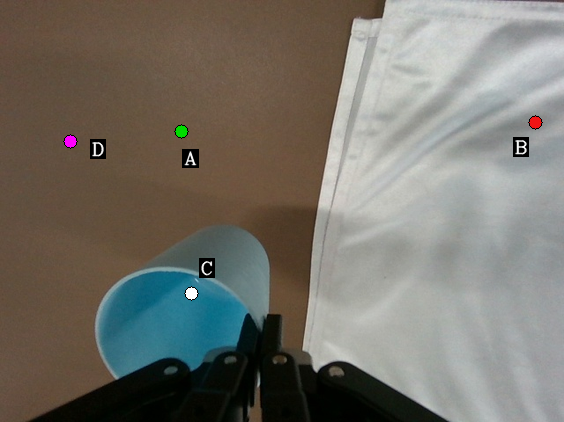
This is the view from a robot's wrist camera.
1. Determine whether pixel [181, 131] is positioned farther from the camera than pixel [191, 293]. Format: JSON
{"result": true}
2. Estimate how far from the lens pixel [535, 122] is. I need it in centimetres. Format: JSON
{"result_cm": 22.3}
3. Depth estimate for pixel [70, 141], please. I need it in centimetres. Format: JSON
{"result_cm": 28.7}
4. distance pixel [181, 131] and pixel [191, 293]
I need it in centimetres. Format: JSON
{"result_cm": 12.8}
